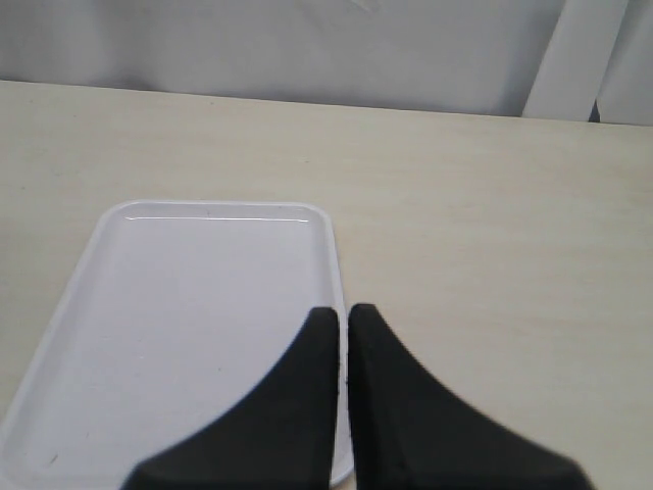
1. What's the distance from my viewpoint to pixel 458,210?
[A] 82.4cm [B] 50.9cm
B
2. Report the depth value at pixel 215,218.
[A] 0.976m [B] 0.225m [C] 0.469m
C
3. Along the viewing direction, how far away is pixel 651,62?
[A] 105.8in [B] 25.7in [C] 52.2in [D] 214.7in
B
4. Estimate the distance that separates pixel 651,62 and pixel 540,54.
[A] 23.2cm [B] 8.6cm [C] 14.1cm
C
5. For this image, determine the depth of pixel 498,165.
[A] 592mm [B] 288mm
A
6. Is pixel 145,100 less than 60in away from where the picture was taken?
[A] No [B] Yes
B
